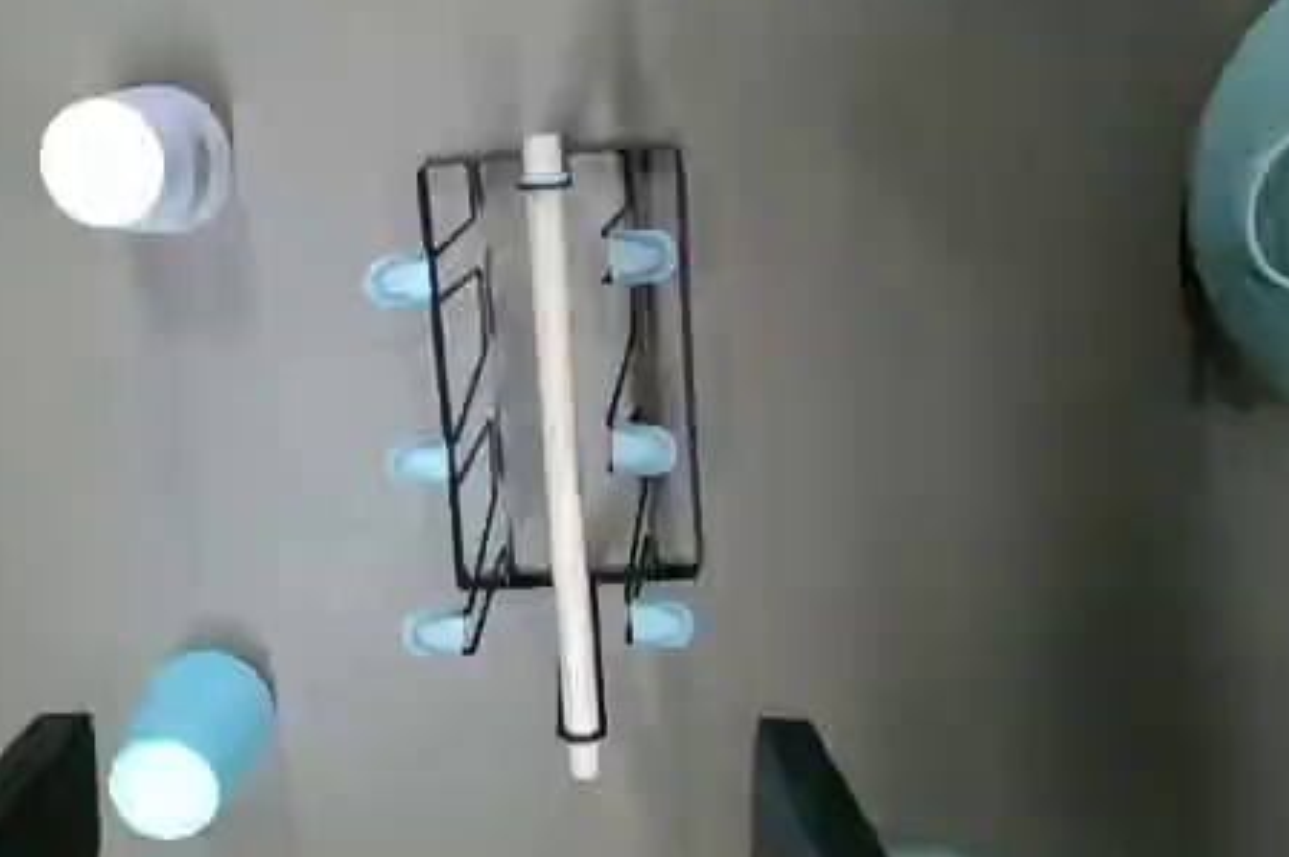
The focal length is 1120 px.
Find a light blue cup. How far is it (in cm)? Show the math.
Position in the image: (202, 729)
Opposite edges: (149, 835), (236, 660)
Apparent size = sqrt((236 - 149)^2 + (835 - 660)^2) = 195 px
Actual size: about 9.9 cm
Depth = focal length * actual size / apparent size = 1120 * 9.9 / 195 = 56.9 cm
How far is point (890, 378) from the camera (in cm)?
58.1
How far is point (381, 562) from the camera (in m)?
0.61
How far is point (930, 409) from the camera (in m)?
0.58
